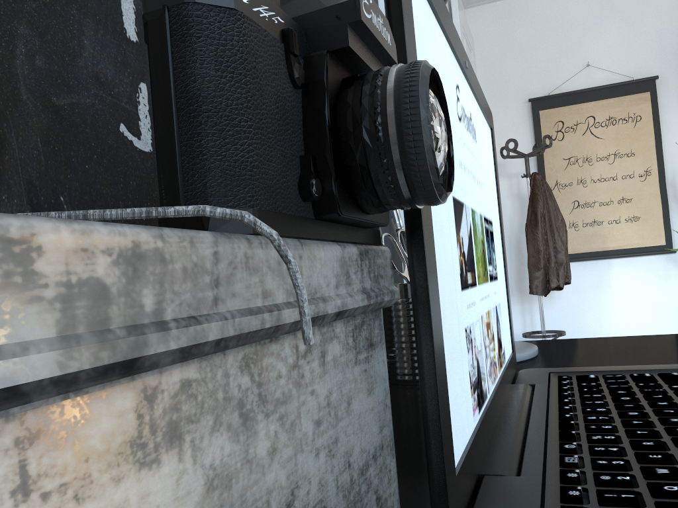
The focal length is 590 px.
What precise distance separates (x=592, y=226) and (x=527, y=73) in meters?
1.15

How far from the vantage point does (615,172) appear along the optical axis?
3824 millimetres

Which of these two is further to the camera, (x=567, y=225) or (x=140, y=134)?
(x=567, y=225)

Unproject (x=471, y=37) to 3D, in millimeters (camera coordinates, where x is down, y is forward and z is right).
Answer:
(-1398, 3605, 815)

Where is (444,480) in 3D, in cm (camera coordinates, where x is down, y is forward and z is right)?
(9, 25, 4)

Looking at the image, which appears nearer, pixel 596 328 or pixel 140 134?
pixel 140 134

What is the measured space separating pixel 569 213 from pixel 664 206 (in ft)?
1.84

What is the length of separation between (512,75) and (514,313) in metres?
1.65

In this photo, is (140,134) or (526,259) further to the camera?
(526,259)

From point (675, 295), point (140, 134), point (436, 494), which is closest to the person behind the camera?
point (436, 494)

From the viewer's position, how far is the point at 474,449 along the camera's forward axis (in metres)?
0.33

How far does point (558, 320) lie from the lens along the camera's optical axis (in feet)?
13.1

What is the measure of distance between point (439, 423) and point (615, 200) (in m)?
4.01

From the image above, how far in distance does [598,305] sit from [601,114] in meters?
1.26

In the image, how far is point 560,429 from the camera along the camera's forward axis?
16.5 inches

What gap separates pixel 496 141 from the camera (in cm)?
412

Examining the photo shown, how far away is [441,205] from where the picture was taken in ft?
1.02

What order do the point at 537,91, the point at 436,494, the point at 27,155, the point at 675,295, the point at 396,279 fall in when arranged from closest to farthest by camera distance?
the point at 436,494, the point at 27,155, the point at 396,279, the point at 675,295, the point at 537,91

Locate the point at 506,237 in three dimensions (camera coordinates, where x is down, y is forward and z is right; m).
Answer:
(-0.19, 4.10, 1.17)

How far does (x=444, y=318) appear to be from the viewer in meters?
0.29

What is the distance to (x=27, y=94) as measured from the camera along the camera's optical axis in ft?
1.53

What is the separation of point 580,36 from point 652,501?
13.9 ft

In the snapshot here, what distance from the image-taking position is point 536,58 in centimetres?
402
